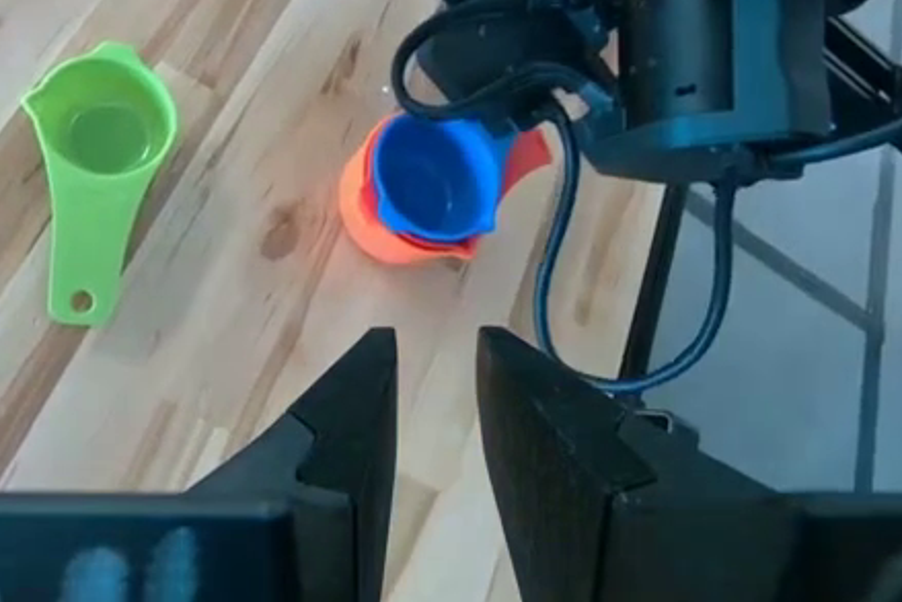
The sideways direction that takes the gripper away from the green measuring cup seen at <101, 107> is right.
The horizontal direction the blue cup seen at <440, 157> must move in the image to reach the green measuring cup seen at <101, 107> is left.
